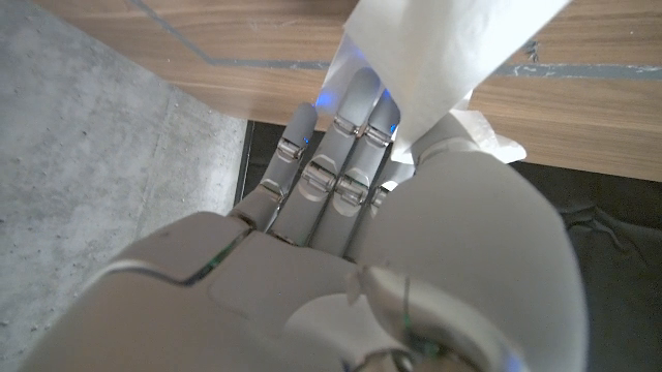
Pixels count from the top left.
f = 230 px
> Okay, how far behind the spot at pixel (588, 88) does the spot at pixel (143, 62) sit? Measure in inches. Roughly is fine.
~9 inches.
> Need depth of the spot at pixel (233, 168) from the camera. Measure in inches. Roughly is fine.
~29 inches.
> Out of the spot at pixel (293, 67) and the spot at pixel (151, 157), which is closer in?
The spot at pixel (293, 67).
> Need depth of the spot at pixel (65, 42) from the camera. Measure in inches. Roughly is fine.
~15 inches.
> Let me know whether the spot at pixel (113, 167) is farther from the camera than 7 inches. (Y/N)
Y.
